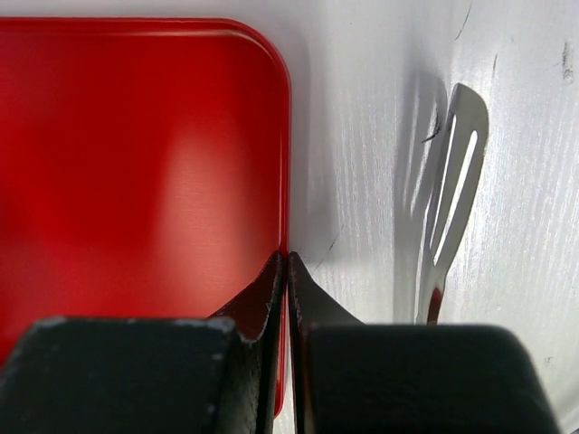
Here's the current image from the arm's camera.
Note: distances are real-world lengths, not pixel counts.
> I'd like to know the distance between the spot at (207, 48) and the spot at (506, 112).
106 mm
> Is the spot at (325, 222) nearer to the point the photo was taken from than the spot at (31, 324)?
yep
> Tell me which of the spot at (506, 112) and the spot at (557, 285) is more distant from the lens.
the spot at (557, 285)
> What is the distance between the camera and the spot at (207, 48)?
125 mm
> From where this photo was taken, how far away is the spot at (119, 123)?
139 mm
> The spot at (527, 61) — depth?
113 mm
> Length of the straight line joining the spot at (527, 61) and the spot at (119, 123)?
147 mm
> Find the real distance, not the image one, between the spot at (557, 285) and the spot at (31, 324).
252 mm
